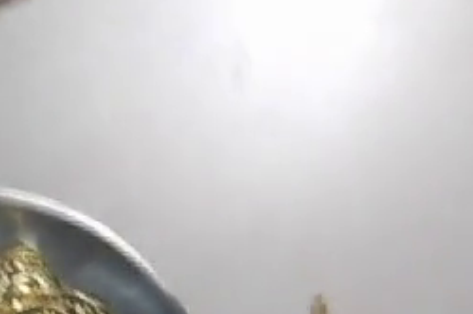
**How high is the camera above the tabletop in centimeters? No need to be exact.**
26 centimetres

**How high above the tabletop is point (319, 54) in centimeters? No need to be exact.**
0 centimetres

